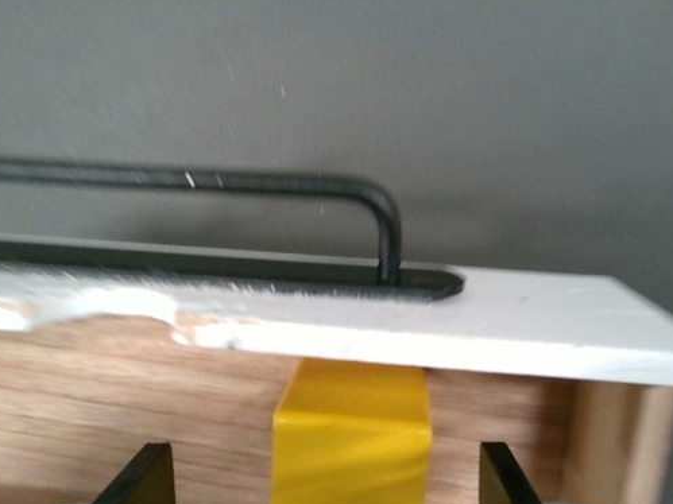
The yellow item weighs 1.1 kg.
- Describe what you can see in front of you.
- You're looking closely at what appears to be an open wooden drawer with a chipped white front edge and a black handle. A yellow block is inside, partly hidden under that edge, with your two dark gripper fingers on either side of it. A plain grey surface fills the upper part of the view.
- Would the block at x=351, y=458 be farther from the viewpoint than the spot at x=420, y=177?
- No.
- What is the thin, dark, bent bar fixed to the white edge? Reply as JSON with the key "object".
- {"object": "handle"}
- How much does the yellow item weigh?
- The yellow item weighs 1.1 kg.
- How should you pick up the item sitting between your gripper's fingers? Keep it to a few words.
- Grip its sides, clearing the overhanging edge.
